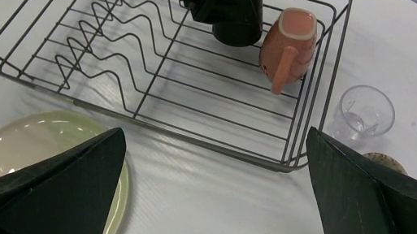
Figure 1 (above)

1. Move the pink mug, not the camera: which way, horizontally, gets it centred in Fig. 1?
left
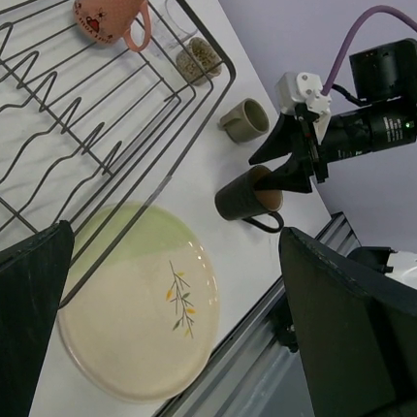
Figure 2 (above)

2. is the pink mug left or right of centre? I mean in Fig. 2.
left
